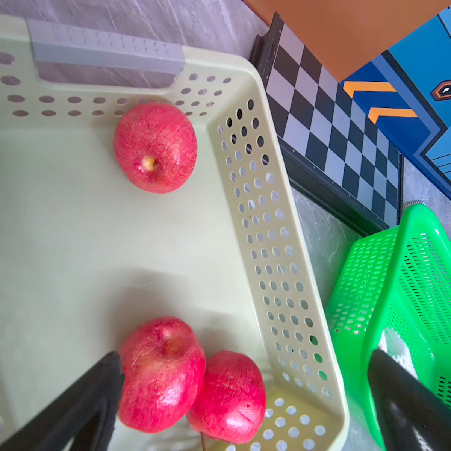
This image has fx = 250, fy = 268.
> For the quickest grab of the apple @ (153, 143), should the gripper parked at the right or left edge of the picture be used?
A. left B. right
A. left
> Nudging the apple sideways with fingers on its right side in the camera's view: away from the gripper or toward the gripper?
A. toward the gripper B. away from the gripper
B. away from the gripper
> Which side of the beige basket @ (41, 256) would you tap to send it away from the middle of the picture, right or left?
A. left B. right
B. right
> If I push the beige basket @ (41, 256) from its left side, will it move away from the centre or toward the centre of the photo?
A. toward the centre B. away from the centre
A. toward the centre
